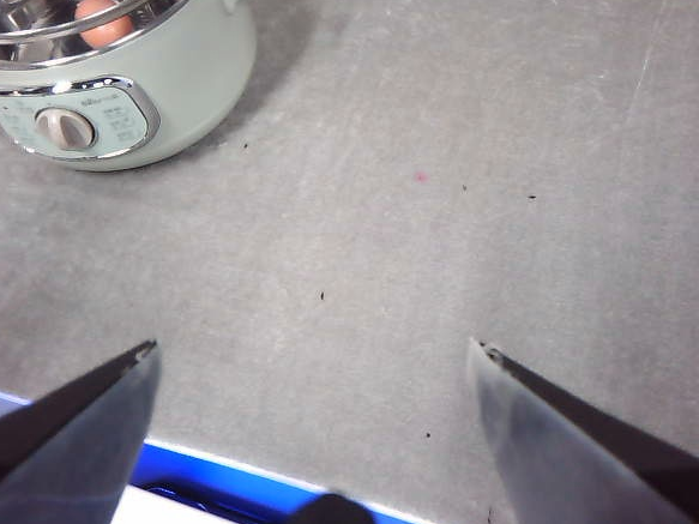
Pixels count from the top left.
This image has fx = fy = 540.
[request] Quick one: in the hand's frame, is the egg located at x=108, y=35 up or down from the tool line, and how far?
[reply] You'd move 3.0 inches up.
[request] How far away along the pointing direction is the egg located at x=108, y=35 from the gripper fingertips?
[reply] Estimated 10.8 inches.
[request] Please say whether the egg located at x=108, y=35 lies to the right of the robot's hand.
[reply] no
